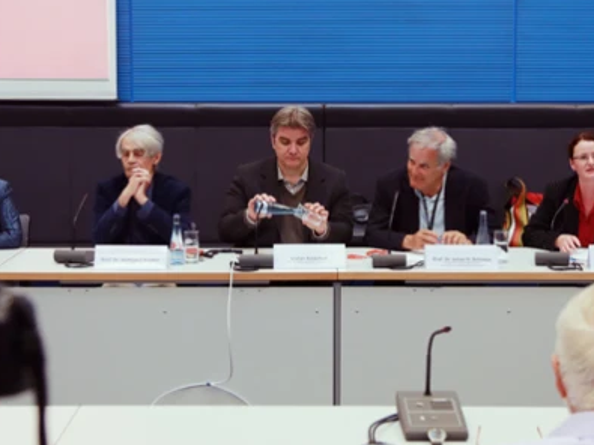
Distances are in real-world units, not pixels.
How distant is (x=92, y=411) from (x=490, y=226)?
281 cm

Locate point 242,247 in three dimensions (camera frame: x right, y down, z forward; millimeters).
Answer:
(-246, 112, 4227)

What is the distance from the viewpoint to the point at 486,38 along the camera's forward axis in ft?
18.7

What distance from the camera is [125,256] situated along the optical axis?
3584 millimetres

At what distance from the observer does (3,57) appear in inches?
218

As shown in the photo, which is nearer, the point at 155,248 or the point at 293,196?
the point at 155,248

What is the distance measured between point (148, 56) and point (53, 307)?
264 cm

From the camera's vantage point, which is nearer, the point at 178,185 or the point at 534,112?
the point at 178,185

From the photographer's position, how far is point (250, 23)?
5.74m

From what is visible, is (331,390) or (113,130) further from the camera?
(113,130)

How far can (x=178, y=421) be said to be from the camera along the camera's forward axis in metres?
2.07

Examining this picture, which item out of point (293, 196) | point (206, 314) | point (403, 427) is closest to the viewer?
point (403, 427)

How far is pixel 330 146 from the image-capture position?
5.69 metres

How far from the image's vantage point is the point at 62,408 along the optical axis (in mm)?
2200

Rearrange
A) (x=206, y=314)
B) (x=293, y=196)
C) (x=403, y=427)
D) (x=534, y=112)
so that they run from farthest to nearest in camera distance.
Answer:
(x=534, y=112) > (x=293, y=196) > (x=206, y=314) > (x=403, y=427)

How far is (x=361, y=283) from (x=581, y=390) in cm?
212

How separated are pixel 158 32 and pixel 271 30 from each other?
2.28ft

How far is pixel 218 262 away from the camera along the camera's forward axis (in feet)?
12.3

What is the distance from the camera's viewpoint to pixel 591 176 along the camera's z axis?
4.04 m

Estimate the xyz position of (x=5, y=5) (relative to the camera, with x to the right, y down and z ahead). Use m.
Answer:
(-1.73, -1.29, 5.48)

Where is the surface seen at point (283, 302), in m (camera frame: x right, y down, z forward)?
(-0.05, 0.30, 3.43)

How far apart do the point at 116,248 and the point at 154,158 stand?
2.38 ft

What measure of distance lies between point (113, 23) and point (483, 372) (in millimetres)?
3263
